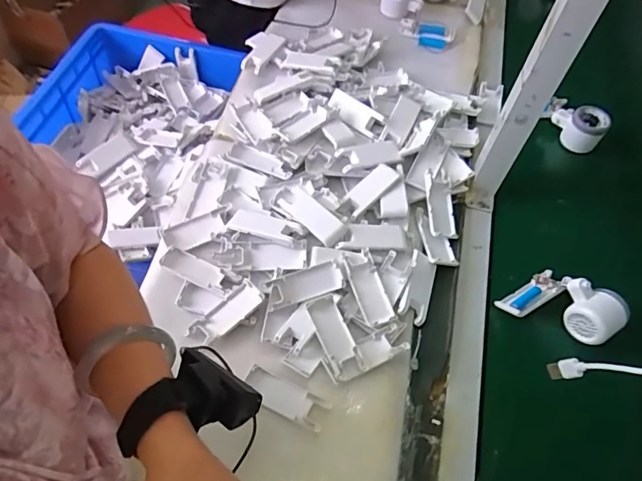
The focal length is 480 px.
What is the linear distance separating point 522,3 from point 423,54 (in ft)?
1.287

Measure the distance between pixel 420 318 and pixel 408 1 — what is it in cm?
65.4

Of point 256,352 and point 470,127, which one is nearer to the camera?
point 256,352

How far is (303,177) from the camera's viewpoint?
0.711m

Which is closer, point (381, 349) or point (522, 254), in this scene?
point (381, 349)

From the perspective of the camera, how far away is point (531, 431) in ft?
1.838

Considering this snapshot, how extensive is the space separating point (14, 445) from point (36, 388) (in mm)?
33

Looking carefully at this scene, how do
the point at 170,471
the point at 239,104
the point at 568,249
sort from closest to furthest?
the point at 170,471, the point at 239,104, the point at 568,249

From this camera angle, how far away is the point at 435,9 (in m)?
1.023

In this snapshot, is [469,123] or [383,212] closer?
[383,212]

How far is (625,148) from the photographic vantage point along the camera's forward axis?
0.900 metres

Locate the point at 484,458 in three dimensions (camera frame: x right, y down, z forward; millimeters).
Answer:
(188, 252, 539)

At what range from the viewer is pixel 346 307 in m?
0.614

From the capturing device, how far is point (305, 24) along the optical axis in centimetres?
94.6

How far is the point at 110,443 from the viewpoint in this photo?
1.314ft

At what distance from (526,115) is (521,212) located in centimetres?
35.4

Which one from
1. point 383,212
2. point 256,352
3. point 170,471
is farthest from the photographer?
point 383,212

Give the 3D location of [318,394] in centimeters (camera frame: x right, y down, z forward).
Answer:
(-0.3, 18.2, 54.8)

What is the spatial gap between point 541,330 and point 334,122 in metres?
0.419

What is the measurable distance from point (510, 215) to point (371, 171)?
395 millimetres

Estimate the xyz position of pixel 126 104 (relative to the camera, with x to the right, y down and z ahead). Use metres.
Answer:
(-0.386, -0.266, 0.973)

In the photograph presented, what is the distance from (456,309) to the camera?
0.642 m

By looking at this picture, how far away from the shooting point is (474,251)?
69.7 cm
